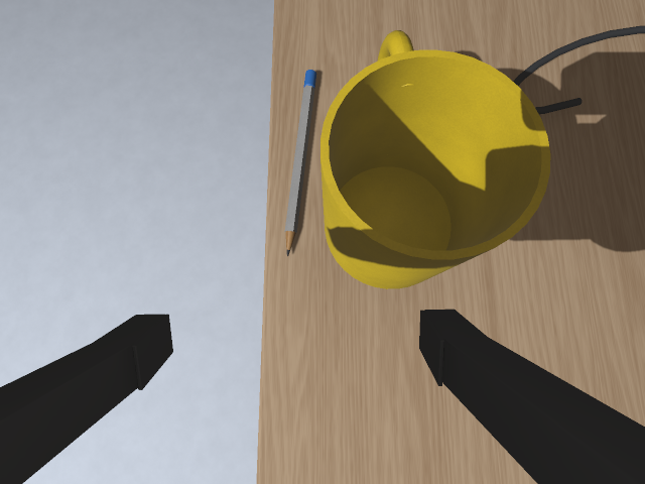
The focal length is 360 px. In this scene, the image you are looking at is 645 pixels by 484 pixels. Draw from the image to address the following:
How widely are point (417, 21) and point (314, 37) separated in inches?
2.92

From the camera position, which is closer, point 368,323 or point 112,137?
point 368,323

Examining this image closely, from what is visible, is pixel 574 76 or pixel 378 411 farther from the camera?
pixel 574 76

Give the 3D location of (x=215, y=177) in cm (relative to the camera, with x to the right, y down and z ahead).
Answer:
(-35.5, -21.1, 118.7)

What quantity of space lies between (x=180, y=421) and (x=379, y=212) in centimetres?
105.6

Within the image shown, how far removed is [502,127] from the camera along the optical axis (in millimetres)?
144

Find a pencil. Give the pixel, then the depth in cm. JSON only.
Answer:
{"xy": [299, 158], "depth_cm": 22.6}

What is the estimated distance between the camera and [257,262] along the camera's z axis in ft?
3.675

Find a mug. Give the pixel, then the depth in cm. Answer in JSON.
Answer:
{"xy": [427, 164], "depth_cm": 21.0}

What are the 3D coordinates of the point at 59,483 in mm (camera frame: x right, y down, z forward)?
(-726, 667, 993)

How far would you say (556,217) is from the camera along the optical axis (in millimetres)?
222

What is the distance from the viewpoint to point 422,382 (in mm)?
202

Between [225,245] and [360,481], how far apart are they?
1.005 meters

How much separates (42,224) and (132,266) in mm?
340

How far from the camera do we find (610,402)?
198mm

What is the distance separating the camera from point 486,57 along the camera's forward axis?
0.248 m

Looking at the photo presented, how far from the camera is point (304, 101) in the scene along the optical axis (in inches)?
9.27

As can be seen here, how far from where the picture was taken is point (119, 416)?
40.48 inches

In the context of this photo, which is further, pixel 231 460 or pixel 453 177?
pixel 231 460
